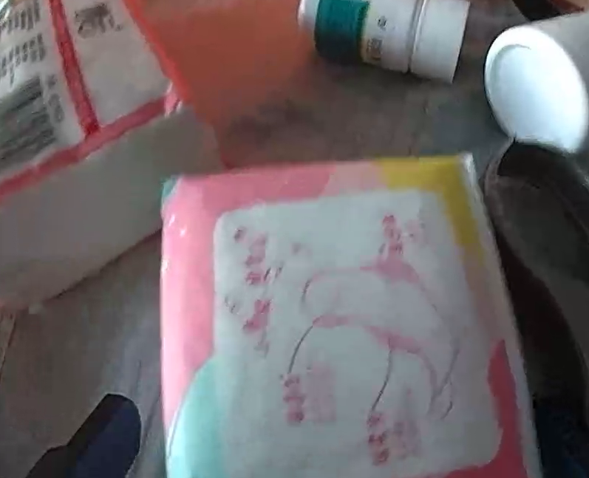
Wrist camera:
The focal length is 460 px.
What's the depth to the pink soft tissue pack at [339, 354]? 8.3 cm
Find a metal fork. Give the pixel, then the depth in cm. I can't spot any metal fork.
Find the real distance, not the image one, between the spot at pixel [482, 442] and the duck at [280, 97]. I'd need a view that shows the duck, and this one doesn't.
